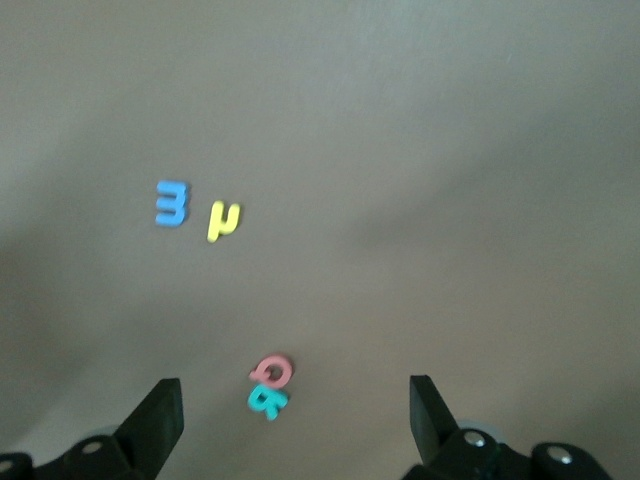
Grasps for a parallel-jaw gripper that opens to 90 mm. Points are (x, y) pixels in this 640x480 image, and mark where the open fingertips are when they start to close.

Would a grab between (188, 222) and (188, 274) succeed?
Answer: No

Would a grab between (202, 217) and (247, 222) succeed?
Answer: Yes

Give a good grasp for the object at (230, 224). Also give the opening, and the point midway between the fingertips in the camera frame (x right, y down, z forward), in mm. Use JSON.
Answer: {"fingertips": [[199, 218], [250, 223]], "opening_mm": 45, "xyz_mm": [-86, -18, 343]}

